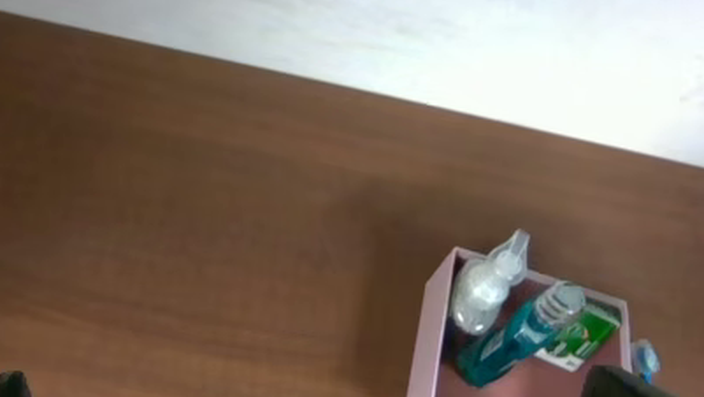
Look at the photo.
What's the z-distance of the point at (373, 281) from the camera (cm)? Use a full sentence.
From the viewpoint of this photo, the point at (373, 281) is 66.8 cm away.

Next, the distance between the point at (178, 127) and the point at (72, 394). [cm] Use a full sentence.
The Euclidean distance from the point at (178, 127) to the point at (72, 394) measures 34.6 cm.

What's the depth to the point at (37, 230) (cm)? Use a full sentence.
In camera coordinates, the point at (37, 230) has a depth of 60.8 cm.

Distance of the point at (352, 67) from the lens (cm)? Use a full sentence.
Measured from the camera, the point at (352, 67) is 80.1 cm away.

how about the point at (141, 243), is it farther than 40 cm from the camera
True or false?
true

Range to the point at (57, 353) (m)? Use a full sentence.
The depth of the point at (57, 353) is 0.544 m.

